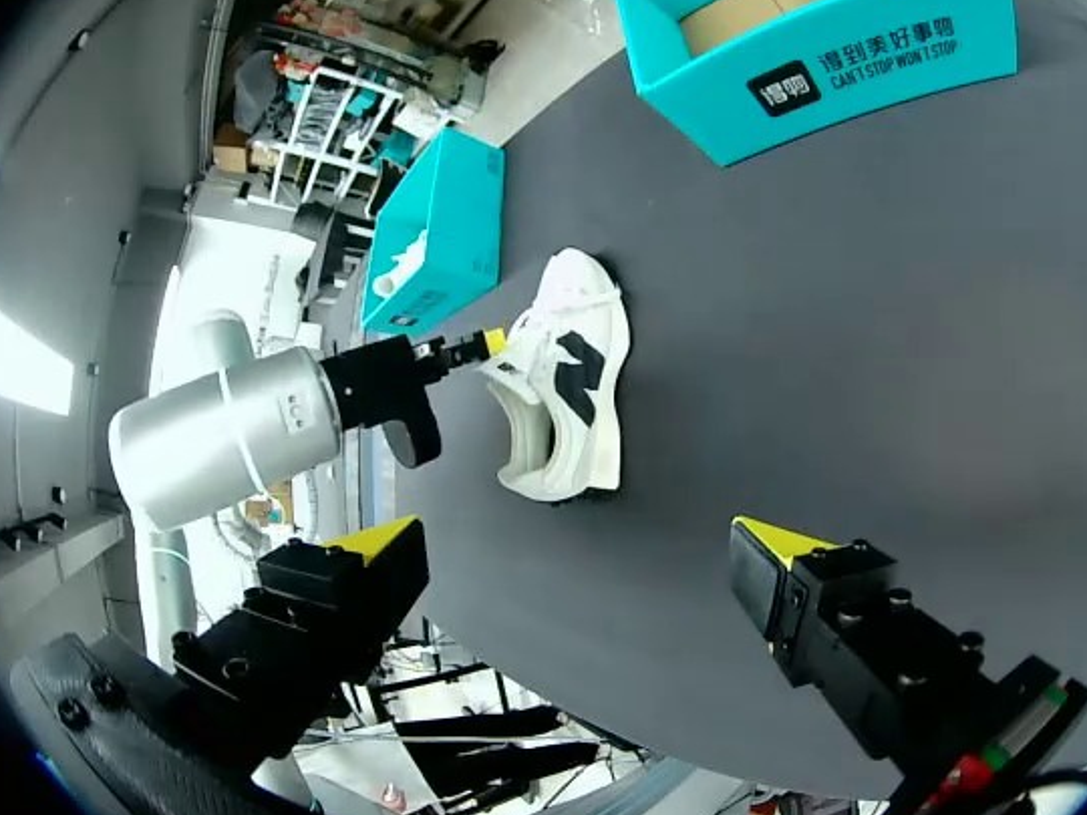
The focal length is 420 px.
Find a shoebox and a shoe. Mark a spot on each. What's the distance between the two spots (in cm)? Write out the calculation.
Shoebox: at (445, 198), depth ≈ 63.6 cm
Shoe: at (554, 379), depth ≈ 42.1 cm
Difference across the image ≈ 35.4 cm
Depth difference = 63.6 − 42.1 = 21.5 cm
Straight-line distance = √(difference across the image² + depth difference²) = √(35.4² + 21.5²) = 41.4 cm
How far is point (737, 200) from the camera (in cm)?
37.9
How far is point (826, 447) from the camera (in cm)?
29.6
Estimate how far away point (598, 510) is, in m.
0.47
